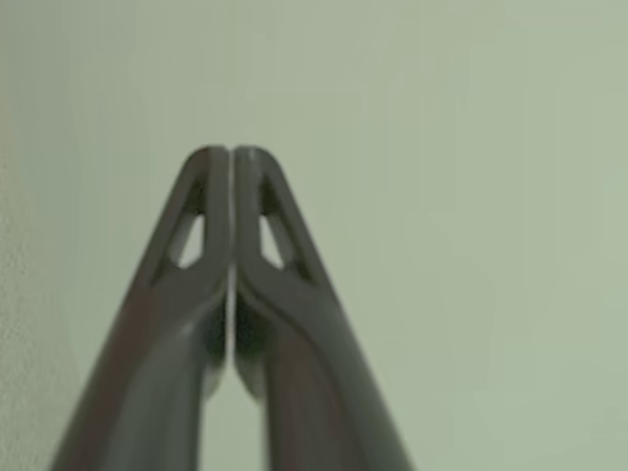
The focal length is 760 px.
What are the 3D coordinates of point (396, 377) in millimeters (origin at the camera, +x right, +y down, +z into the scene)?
(115, 199, 1147)

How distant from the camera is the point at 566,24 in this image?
0.812m

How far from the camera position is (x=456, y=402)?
47.66 inches

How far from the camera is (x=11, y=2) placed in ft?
2.317

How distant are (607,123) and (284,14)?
40.1 cm

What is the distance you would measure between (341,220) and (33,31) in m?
0.429

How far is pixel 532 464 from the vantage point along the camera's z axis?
134.6 cm

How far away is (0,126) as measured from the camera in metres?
0.388

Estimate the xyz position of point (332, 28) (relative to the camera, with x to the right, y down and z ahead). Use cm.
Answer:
(2.1, -21.4, 77.1)

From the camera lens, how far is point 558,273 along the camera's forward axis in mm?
1056

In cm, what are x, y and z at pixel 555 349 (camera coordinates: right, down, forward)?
(33.8, 15.6, 115.7)

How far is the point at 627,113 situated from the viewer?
0.902 meters

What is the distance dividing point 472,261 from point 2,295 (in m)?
0.728

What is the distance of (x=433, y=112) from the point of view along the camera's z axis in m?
0.859

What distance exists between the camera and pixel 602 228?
1.013 meters

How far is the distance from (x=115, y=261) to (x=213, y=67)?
30.1 cm

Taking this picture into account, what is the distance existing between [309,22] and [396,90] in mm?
130
